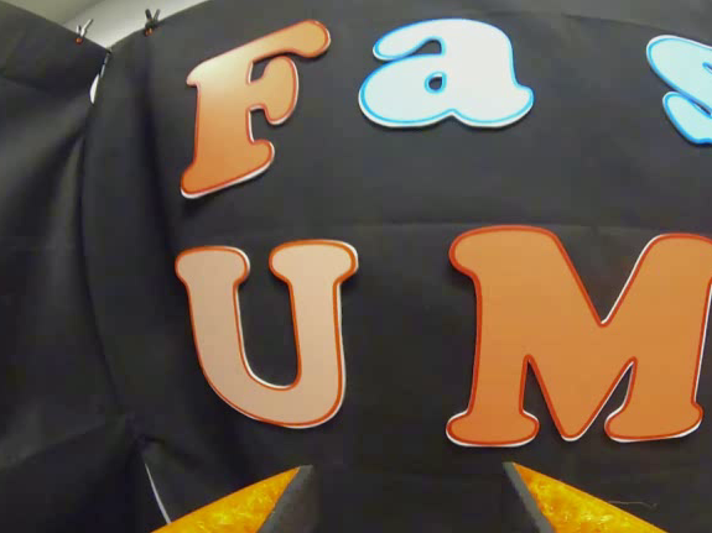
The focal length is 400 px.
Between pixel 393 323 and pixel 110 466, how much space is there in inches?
25.66

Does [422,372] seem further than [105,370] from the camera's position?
No

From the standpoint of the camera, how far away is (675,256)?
0.38 m

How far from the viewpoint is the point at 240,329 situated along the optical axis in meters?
0.59

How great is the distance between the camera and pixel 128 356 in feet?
2.22

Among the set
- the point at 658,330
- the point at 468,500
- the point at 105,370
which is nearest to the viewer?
the point at 658,330

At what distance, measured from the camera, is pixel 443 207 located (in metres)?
0.48

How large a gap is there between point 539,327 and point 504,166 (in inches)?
9.21

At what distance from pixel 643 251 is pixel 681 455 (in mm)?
345

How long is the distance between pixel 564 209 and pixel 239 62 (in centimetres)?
60.8

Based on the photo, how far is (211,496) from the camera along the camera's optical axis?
64.8 cm

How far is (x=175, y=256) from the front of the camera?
2.138 feet

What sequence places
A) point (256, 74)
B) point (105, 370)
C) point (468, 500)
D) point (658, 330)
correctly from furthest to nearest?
point (105, 370) → point (256, 74) → point (468, 500) → point (658, 330)

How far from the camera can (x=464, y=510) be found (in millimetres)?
458

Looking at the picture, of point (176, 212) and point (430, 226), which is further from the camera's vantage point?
point (176, 212)

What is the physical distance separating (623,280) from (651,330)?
0.279 feet

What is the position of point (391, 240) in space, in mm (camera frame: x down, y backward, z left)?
(-38, -504, -45)

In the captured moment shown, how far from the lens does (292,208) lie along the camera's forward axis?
0.56 metres

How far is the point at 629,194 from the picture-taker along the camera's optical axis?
407mm

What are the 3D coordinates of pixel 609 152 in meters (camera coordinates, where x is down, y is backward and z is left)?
(-0.180, -0.418, -0.320)

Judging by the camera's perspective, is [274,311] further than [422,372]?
Yes

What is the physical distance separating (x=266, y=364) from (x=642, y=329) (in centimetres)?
53.0

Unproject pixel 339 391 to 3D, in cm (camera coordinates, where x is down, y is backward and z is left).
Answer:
(19.7, -52.7, 2.5)
